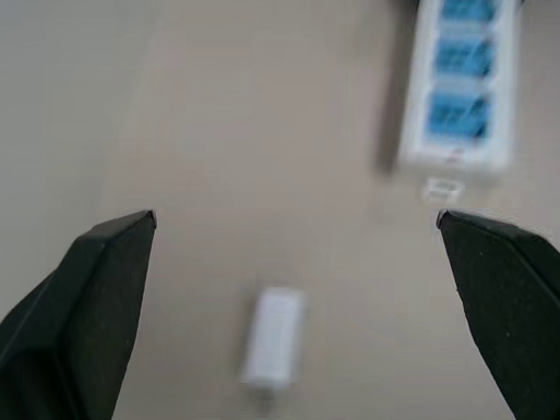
> Between the surface at <447, 6> and the charger at pixel <273, 336>, which is at greater depth?
a: the charger at pixel <273, 336>
b: the surface at <447, 6>
b
> Of the surface at <548, 319> and the surface at <432, 75>, which has the smaller depth?
a: the surface at <432, 75>
b: the surface at <548, 319>
b
> Given the surface at <396, 45> and the surface at <451, 174>, return the one farther from the camera.
a: the surface at <451, 174>
b: the surface at <396, 45>
b
> Give the depth of the surface at <383, 147> relative to the camera.
a: 193 mm
b: 284 mm
b
> The surface at <469, 283>: more than 200 mm from the lens or not?
a: No
b: Yes
a
